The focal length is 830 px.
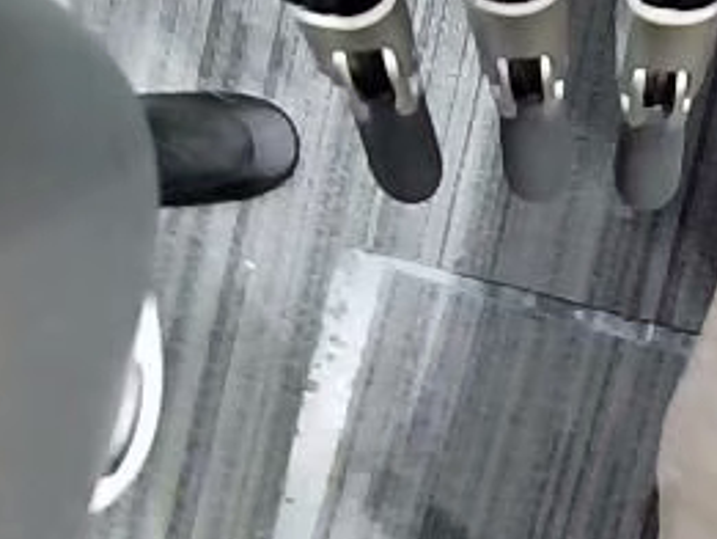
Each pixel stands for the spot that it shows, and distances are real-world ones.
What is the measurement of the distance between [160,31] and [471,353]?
0.28 meters

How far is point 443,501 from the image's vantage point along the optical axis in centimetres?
61.4

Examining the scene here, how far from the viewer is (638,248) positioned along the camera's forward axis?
600 mm

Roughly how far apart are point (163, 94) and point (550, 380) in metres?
0.32

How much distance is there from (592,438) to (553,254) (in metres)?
0.15

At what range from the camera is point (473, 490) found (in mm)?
614

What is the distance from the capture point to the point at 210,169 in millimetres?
538

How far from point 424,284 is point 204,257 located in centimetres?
14.4

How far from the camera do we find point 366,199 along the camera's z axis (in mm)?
592

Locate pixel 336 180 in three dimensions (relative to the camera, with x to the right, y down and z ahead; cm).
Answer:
(-1.2, -5.9, 58.8)

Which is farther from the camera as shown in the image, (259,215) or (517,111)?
(259,215)

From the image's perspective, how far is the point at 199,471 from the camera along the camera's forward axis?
0.60 metres

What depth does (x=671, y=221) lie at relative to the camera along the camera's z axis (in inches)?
23.59

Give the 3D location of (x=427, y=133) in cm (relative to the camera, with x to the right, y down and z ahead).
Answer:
(1.3, -2.5, 16.0)

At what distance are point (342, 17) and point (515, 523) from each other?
55.2cm

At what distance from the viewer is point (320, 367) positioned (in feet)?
1.98

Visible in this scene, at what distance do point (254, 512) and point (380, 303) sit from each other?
0.17m

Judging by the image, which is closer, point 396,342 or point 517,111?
point 517,111

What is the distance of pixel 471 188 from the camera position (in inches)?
23.29

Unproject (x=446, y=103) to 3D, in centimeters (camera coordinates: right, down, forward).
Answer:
(6.2, -11.5, 59.0)
